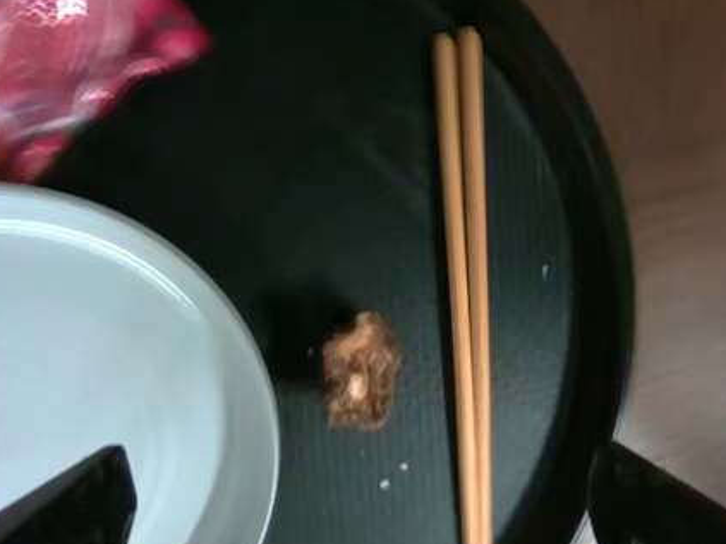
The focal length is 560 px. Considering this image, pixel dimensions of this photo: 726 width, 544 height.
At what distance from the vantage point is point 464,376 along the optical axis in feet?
0.783

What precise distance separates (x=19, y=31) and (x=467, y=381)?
20.5 cm

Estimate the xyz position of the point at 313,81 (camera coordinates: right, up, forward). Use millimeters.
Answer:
(-19, 75, 219)

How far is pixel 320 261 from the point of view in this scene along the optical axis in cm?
22.4

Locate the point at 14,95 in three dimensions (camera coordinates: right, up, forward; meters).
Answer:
(-0.112, 0.057, 0.178)

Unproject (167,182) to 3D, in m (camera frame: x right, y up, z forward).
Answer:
(-0.073, 0.033, 0.207)

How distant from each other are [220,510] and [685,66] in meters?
0.292

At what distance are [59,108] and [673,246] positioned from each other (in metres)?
0.272

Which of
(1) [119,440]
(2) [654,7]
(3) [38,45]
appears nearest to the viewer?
(3) [38,45]

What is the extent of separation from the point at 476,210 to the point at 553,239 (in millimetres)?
43

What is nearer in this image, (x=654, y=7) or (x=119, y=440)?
(x=119, y=440)

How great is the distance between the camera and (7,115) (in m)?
0.180

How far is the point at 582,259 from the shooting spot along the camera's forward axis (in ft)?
0.825

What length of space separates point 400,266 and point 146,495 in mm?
132

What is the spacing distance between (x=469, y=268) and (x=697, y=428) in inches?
6.18

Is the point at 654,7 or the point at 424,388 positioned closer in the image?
the point at 424,388

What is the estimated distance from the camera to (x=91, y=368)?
200 millimetres

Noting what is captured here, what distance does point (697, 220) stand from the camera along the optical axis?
277 millimetres

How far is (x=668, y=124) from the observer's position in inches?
10.61

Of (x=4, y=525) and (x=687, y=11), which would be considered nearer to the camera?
(x=4, y=525)

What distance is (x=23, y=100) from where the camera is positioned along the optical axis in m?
0.179

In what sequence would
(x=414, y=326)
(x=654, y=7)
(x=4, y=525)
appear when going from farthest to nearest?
(x=654, y=7) → (x=414, y=326) → (x=4, y=525)

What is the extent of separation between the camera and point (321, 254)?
224mm
